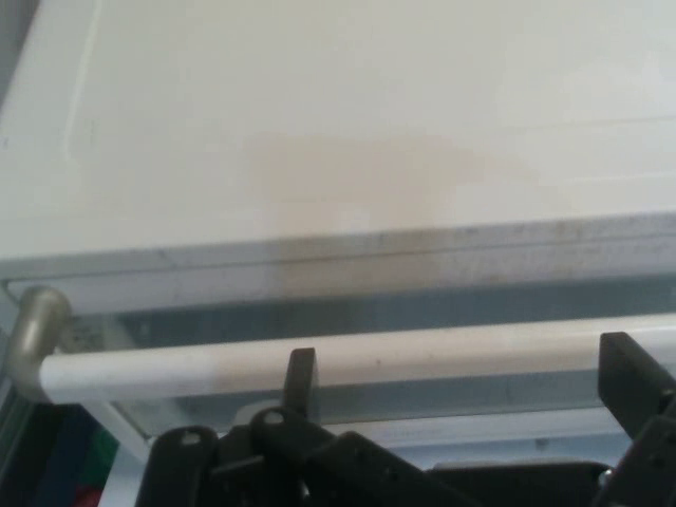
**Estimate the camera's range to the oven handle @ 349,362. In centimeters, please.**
27.0 cm

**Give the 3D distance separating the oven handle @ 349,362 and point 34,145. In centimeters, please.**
19.7 cm

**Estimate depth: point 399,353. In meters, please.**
0.268 m

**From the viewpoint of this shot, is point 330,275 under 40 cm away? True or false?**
true

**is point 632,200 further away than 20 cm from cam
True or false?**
true

